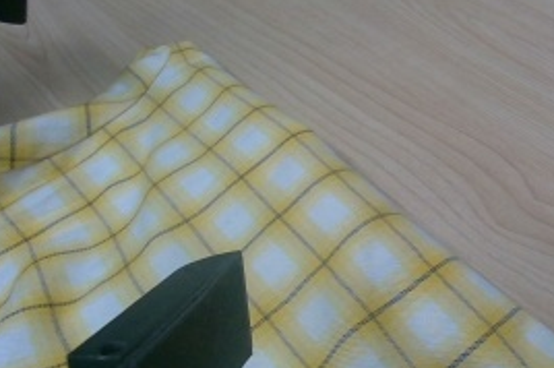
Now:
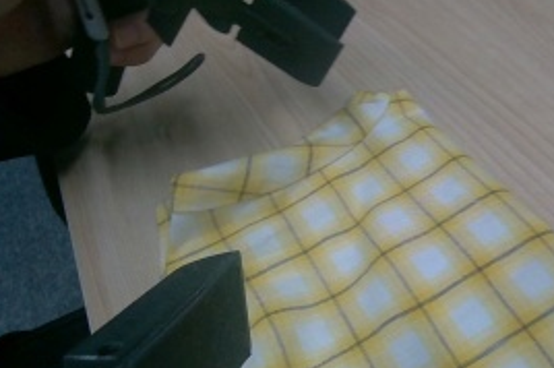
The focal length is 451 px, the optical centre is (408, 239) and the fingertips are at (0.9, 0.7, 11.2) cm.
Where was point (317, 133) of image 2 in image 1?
[102, 94]
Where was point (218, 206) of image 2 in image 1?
out of view
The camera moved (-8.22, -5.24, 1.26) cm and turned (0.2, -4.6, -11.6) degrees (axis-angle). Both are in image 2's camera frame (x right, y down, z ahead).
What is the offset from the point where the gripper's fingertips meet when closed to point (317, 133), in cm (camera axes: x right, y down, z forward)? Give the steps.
Same point in image 1: (102, 94)
Lens distortion: small
With the camera's turn undone = (102, 94) rotated by (-0.2, 4.6, 11.6) degrees = (185, 50)
Parallax in x = 185 − 317 = -132 px
Pixels from centre = 185 − 408 = -223 px
Depth = (focal length × move right − pixels from centre × move ahead) / parallax = (451 × (-8.22) − (-223) × 1.26) / (-132) = (-3707.22 − (-280.98)) / (-132) = -3426.24 / (-132) = 26.0 cm
Right of the camera = (x − centre x) × depth / focal length = (317 − 408) × 26.0 / 451 = -5.2 cm
Down from the camera = (y − centre y) × depth / focal length = (133 − 239) × 26.0 / 451 = -6.1 cm
Offset = (right, down, depth) − fingertips = (-5.2, -6.1, 26.0) − (0.9, 0.7, 11.2) = (-6.1, -6.8, 14.8) cm
Between the fingers? no
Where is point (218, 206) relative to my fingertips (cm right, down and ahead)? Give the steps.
Same point in image 1: out of view, so can't triangulate
Depth by eye ≈ 21.6 cm
Right of the camera = (x − centre x) × depth / focal length = (218 − 408) × 21.6 / 451 = -9.1 cm
Down from the camera = (y − centre y) × depth / focal length = (206 − 239) × 21.6 / 451 = -1.6 cm
Offset = (right, down, depth) − fingertips = (-9.1, -1.6, 21.6) − (0.9, 0.7, 11.2) = (-10.0, -2.3, 10.4) cm
Between the fingers? no
